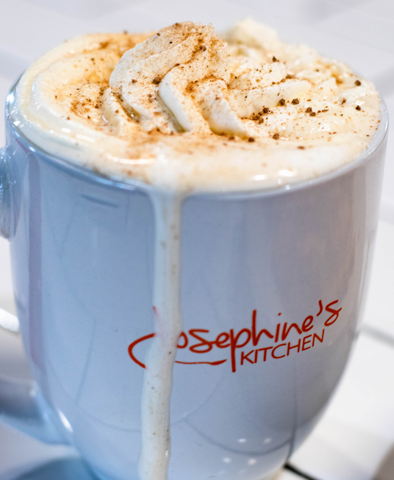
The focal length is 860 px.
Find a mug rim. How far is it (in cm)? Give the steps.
Pixel: (212, 195)
Endpoints: (16, 134), (359, 166)
Span in pixels = sqrt((359 - 16)**2 + (166 - 134)**2) = 344 px
True span ~ 8.0 cm
Distance = focal length * true span / span in pixels = 860 * 8.0 / 344 = 20.0 cm
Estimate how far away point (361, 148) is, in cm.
21.2
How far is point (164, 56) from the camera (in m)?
0.235
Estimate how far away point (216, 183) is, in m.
0.195
